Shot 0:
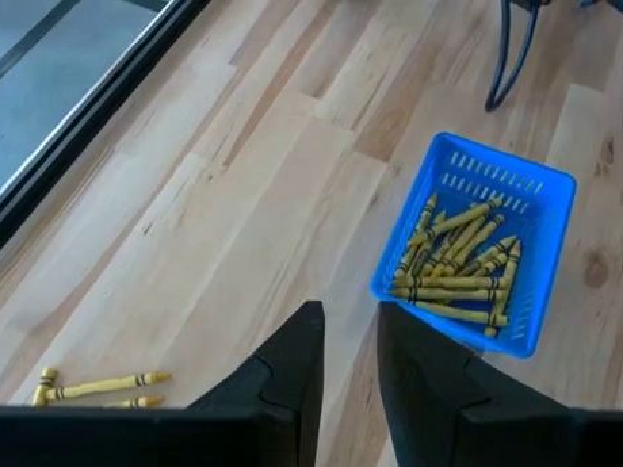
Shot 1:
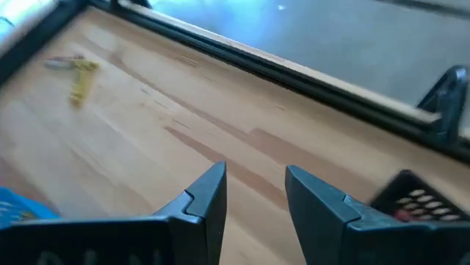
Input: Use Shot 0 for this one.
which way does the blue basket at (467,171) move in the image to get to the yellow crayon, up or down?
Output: down
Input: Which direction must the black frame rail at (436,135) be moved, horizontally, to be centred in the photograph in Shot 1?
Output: left
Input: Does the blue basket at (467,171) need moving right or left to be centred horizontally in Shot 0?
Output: left
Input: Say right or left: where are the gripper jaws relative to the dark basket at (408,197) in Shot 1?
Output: left
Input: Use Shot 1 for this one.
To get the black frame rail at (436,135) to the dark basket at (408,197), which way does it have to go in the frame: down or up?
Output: down
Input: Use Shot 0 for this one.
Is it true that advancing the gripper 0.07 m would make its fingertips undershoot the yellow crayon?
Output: yes
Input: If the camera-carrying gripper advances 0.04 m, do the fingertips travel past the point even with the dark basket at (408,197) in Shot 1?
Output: no
